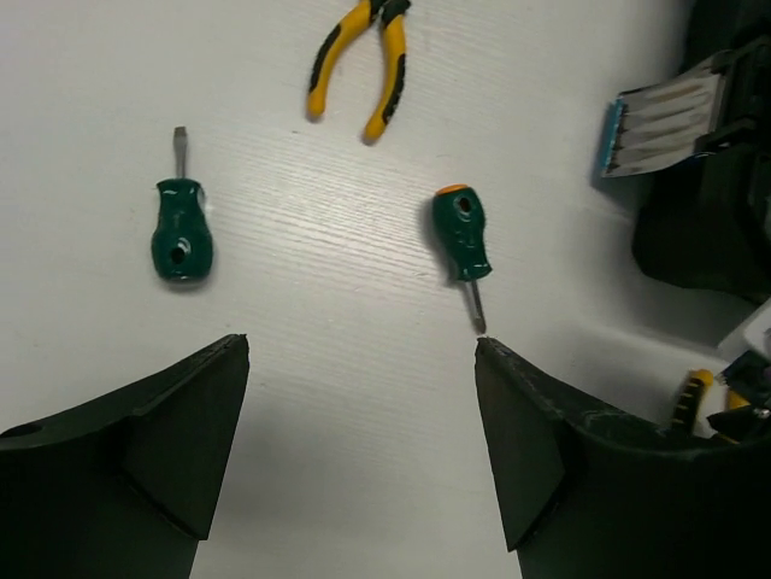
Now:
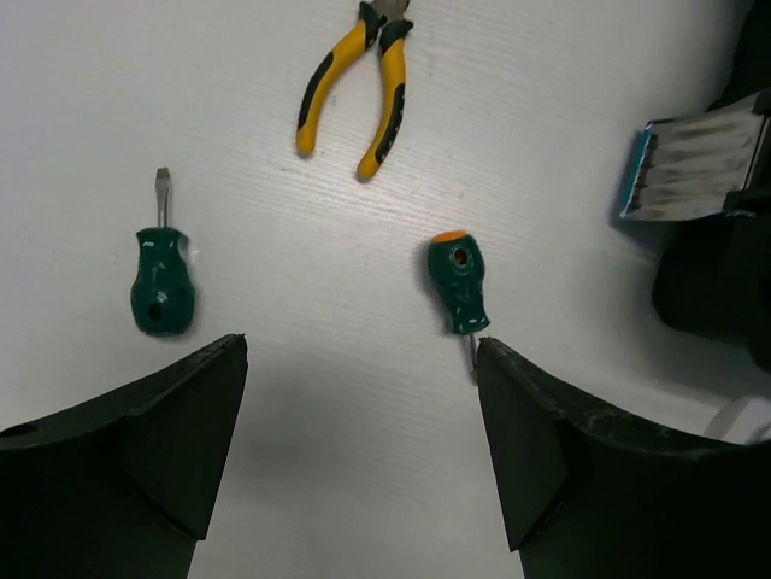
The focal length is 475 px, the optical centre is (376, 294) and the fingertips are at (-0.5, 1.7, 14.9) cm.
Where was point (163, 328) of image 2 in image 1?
[183, 273]
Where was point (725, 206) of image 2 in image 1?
[695, 150]
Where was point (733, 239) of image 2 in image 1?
[704, 178]
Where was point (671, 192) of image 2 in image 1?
[646, 149]
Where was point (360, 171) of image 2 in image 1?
[367, 134]
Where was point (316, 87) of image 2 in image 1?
[325, 54]
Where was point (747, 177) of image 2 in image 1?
[710, 125]
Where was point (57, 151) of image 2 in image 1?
[75, 111]
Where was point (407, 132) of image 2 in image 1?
[408, 100]
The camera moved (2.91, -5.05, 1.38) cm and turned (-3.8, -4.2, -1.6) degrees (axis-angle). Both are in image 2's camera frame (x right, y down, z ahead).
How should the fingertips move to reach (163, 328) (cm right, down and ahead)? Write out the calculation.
In image 1: (183, 273)
Lens distortion: small
With the camera's turn undone = (183, 273) rotated by (3.8, 4.2, 1.6) degrees = (223, 237)
Parallax in y = 237 - 328 = -91 px
Pixels from centre = 237 - 294 = -57 px
Depth = (focal length * move down - pixels from centre * move ahead) / parallax = (475 * (-5.05) - (-57) * 1.38) / (-91) = (-2398.75 - (-78.66)) / (-91) = -2320.09 / (-91) = 25.5 cm
Right of the camera = (x - centre x) * depth / focal length = (163 - 376) * 25.5 / 475 = -11.4 cm
Down from the camera = (y - centre y) * depth / focal length = (328 - 294) * 25.5 / 475 = 1.8 cm
Offset = (right, down, depth) - fingertips = (-11.4, 1.8, 25.5) - (-0.5, 1.7, 14.9) = (-10.9, 0.1, 10.6) cm
If I closed now, would that point be between the fingertips? no
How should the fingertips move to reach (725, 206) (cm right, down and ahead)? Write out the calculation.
In image 1: (695, 150)
Lens distortion: small
With the camera's turn undone = (695, 150) rotated by (3.8, 4.2, 1.6) degrees = (761, 116)
Parallax in y = 116 - 206 = -90 px
Pixels from centre = 116 - 294 = -178 px
Depth = (focal length * move down - pixels from centre * move ahead) / parallax = (475 * (-5.05) - (-178) * 1.38) / (-90) = (-2398.75 - (-245.64)) / (-90) = -2153.11 / (-90) = 23.9 cm
Right of the camera ~ 17.9 cm
Down from the camera ~ -4.5 cm
Offset = (right, down, depth) - fingertips = (17.9, -4.5, 23.9) - (-0.5, 1.7, 14.9) = (18.4, -6.2, 9.0) cm
If I closed now, would that point be between the fingertips? no
